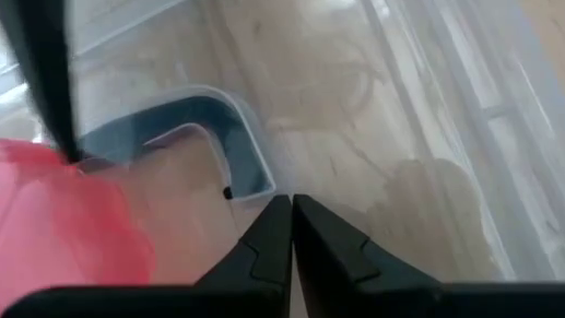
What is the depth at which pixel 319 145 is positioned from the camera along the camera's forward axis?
0.11 metres

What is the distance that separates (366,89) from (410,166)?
27 mm

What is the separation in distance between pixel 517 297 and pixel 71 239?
0.15m

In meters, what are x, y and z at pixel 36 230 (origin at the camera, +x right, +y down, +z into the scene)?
(-0.103, 0.030, 0.141)

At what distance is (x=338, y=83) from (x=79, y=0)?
12.5cm

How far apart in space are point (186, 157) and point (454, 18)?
0.10 meters

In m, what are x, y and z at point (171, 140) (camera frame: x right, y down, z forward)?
(-0.042, -0.007, 0.131)

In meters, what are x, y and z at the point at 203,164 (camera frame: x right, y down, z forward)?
(-0.028, 0.002, 0.125)

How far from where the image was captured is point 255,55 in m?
0.12

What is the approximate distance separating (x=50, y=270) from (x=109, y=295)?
0.433 feet

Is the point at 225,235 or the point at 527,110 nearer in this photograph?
the point at 527,110

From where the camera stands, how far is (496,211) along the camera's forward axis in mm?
97

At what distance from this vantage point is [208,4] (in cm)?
13.2

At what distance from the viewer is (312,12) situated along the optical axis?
12.0 cm

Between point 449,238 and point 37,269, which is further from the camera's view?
point 37,269

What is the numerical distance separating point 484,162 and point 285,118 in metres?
0.06

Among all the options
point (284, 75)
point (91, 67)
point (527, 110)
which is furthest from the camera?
point (91, 67)

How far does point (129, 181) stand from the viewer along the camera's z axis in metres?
0.13

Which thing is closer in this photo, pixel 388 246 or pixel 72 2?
pixel 388 246

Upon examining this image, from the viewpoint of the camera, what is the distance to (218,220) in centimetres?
12.2

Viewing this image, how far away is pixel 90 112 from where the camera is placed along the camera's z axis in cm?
14.5

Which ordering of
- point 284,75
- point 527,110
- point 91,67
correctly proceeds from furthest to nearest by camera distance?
point 91,67, point 284,75, point 527,110

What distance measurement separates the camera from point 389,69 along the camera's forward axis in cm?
11.0
